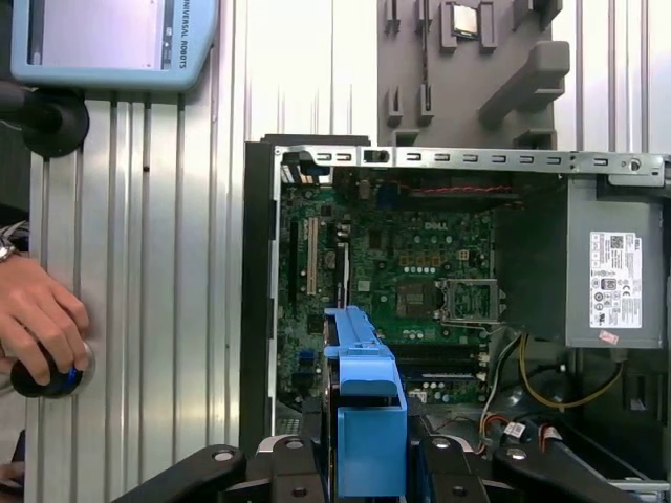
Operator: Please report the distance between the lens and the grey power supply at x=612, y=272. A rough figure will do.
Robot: approximately 33 cm
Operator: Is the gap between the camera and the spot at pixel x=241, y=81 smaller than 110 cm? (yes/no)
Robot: yes
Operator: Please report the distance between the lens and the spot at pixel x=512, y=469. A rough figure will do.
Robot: approximately 11 cm
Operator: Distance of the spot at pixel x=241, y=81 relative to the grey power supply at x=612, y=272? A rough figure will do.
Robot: approximately 44 cm
